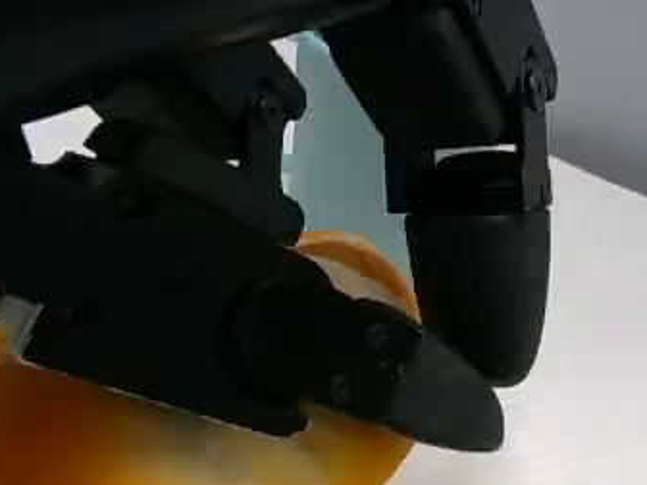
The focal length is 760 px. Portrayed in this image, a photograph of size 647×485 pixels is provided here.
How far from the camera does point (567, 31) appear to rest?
1.152 feet

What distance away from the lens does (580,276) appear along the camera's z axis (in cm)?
30.5

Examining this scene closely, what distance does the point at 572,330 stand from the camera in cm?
28.0

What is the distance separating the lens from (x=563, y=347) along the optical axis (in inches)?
10.71

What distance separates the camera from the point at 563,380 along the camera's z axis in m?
0.259
